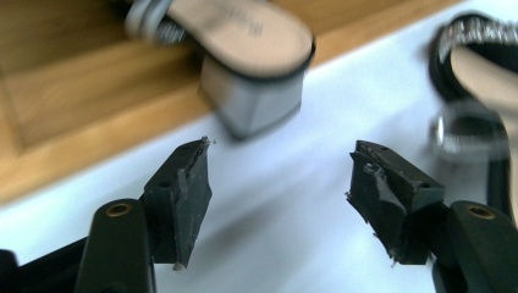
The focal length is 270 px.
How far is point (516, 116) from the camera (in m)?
0.186
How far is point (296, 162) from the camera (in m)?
0.172
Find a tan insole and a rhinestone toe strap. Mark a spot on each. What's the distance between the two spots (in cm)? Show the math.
Tan insole: at (252, 36), depth: about 13.4 cm
Rhinestone toe strap: at (473, 29), depth: about 21.2 cm
Difference in the image plane: about 18.0 cm
Depth difference = 21.2 - 13.4 = 7.8 cm
Total distance = sqrt(difference in the image plane^2 + depth difference^2) = sqrt(18.0^2 + 7.8^2) = 19.6 cm
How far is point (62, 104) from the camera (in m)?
0.162
